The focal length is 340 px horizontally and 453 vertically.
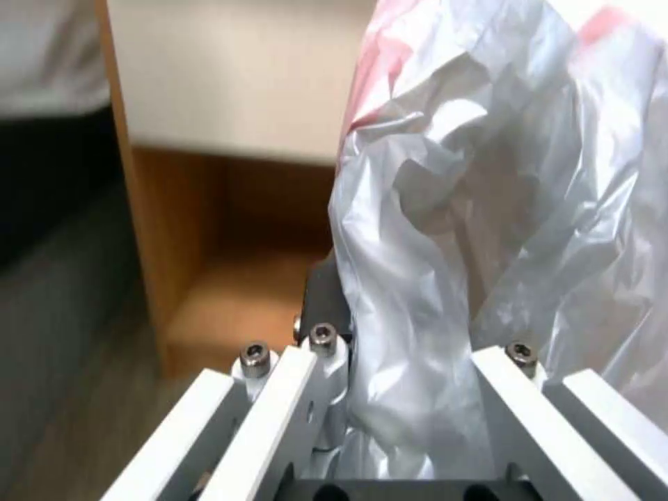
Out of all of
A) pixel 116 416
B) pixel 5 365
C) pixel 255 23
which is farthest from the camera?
pixel 116 416

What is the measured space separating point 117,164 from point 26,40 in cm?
19.0

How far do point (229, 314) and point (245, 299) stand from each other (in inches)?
1.28

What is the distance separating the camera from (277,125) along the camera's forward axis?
0.342 meters

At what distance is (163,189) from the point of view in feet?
1.419

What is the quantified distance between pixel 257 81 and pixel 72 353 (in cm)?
39.6

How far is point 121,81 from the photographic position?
334 millimetres

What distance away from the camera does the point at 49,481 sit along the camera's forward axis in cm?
38.4

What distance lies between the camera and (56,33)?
334 millimetres

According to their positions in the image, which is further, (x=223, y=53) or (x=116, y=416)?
(x=116, y=416)

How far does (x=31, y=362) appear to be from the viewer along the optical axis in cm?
40.0

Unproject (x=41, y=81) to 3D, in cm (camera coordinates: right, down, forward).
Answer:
(-28.0, -12.2, 31.8)

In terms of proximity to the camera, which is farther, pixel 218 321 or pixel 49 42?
pixel 218 321

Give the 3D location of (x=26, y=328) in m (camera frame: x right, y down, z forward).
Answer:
(-0.360, 0.067, 0.390)

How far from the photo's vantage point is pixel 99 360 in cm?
49.8

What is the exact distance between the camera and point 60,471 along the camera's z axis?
1.287ft

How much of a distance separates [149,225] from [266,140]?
0.577 ft

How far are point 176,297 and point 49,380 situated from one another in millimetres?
167

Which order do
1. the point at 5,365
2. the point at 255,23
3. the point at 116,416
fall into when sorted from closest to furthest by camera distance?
the point at 255,23 → the point at 5,365 → the point at 116,416

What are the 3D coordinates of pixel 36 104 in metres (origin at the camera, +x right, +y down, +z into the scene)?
(-0.280, -0.104, 0.313)

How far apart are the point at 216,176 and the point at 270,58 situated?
334mm

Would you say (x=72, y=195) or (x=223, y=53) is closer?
(x=223, y=53)

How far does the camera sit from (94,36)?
0.384m
